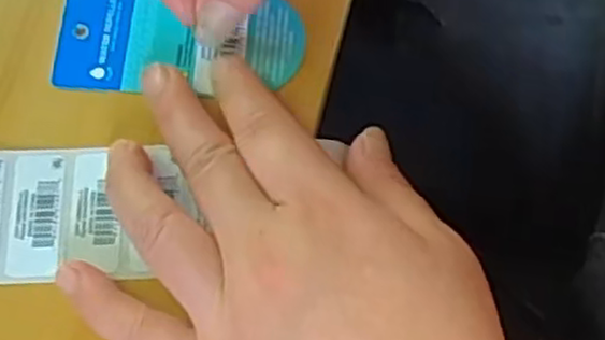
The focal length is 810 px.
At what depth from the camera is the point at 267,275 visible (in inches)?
9.59

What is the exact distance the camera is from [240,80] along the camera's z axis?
289 mm

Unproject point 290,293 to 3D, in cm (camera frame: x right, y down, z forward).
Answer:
(-0.3, 3.6, 23.8)

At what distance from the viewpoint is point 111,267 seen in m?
0.285

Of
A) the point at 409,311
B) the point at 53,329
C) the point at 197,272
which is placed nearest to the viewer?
the point at 409,311

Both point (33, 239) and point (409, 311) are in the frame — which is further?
point (33, 239)

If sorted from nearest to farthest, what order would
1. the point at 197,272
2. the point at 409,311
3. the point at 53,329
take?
the point at 409,311
the point at 197,272
the point at 53,329

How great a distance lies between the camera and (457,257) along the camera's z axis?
0.252 meters

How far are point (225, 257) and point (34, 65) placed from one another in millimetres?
122

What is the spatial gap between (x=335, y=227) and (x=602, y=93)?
19.7 centimetres

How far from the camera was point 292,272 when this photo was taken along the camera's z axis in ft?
0.785

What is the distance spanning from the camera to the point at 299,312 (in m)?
0.235

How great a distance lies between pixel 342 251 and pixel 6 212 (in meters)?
0.131

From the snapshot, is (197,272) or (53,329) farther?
(53,329)

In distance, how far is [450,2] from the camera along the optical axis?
15.45 inches

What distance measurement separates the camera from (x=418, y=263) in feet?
0.787

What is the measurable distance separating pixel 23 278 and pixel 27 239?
0.046 ft

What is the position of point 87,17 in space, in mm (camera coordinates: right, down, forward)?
(-84, -59, 319)

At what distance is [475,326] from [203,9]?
5.85 inches

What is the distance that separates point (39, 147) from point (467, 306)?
166mm

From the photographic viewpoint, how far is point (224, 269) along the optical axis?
0.827 feet

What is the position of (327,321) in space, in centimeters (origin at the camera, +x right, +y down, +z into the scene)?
(0.7, 4.3, 23.1)

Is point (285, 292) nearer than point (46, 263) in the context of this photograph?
Yes
